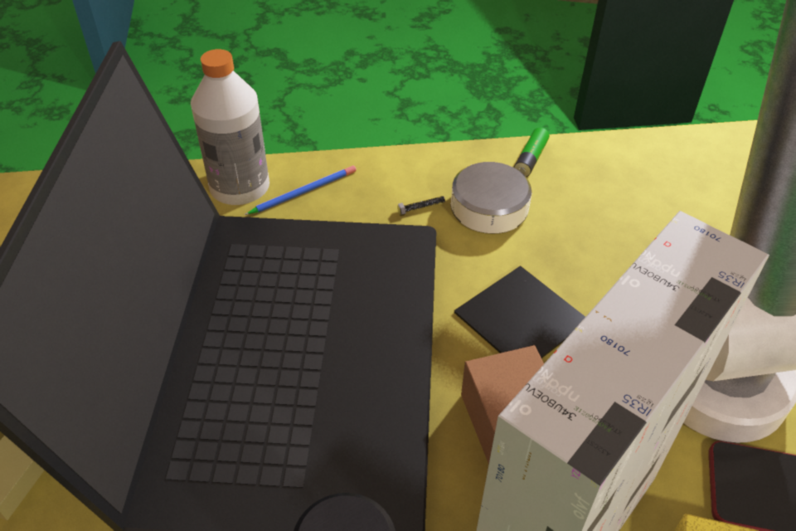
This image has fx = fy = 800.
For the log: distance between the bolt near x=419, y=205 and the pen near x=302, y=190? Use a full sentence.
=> Going straight from the bolt near x=419, y=205 to the pen near x=302, y=190 covers 131 mm.
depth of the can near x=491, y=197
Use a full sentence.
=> Seen from the camera, the can near x=491, y=197 lies at a depth of 836 mm.
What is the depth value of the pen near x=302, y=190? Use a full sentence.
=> The distance between the lens and the pen near x=302, y=190 is 884 mm.
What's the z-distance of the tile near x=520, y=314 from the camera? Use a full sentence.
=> The camera's distance to the tile near x=520, y=314 comes out to 770 mm.
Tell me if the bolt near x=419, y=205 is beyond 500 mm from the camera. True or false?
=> True
